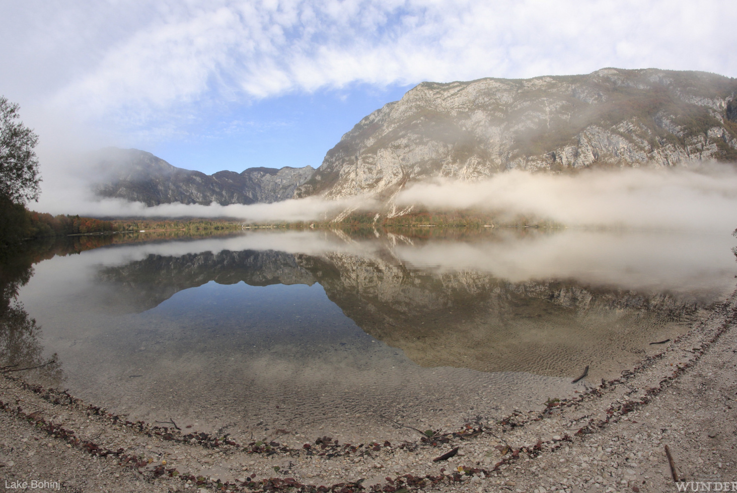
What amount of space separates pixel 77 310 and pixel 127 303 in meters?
2.31

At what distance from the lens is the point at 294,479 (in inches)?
233

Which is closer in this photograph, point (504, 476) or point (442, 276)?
point (504, 476)

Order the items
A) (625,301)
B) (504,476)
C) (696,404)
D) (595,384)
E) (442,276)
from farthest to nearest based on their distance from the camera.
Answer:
(442,276) > (625,301) > (595,384) > (696,404) > (504,476)

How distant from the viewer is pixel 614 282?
2430cm

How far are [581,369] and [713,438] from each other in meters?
4.28

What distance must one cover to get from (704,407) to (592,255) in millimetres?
41105

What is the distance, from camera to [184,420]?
818 centimetres

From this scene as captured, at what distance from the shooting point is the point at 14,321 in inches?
659

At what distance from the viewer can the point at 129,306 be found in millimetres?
20110

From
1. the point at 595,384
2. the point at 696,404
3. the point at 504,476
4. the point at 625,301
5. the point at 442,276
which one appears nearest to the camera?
the point at 504,476

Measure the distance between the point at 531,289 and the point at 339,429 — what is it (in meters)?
19.2

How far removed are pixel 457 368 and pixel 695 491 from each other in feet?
20.8

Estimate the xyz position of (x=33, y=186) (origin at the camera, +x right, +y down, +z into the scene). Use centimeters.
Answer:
(-3408, -605, 3472)

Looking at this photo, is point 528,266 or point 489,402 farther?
point 528,266

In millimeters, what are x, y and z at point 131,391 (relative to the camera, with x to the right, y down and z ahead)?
(-6883, 4225, 9769)

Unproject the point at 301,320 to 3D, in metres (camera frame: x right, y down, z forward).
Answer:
(-3.40, 3.85, 17.08)

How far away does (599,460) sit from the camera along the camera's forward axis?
6.05 metres

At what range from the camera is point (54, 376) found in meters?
10.8

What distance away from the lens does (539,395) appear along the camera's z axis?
9.11m

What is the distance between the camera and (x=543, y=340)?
13.5 m

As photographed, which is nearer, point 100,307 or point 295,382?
point 295,382

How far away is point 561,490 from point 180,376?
35.2 feet
